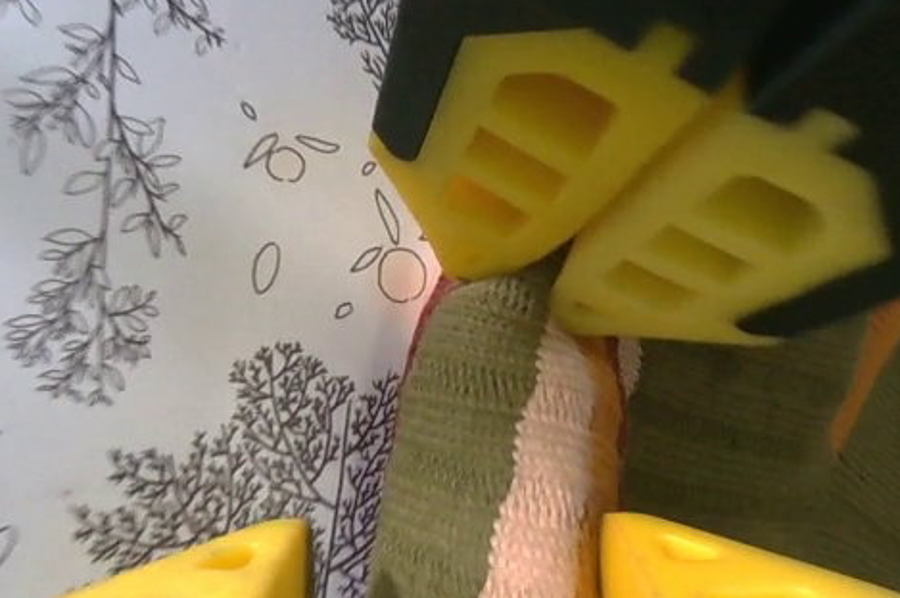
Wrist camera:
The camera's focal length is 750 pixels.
> Figure out the distance from the fingertips to the roll at pixel column 492, row 518. Measure in mm.
6
